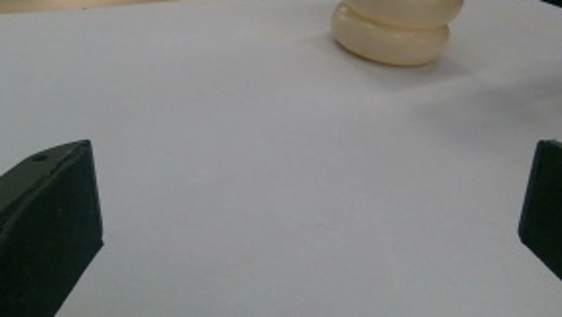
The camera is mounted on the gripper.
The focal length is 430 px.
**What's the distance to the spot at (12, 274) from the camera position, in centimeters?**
About 6.2 centimetres

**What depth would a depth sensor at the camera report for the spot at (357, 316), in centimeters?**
About 16.7 centimetres

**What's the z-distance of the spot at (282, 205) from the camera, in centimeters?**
About 21.0 centimetres

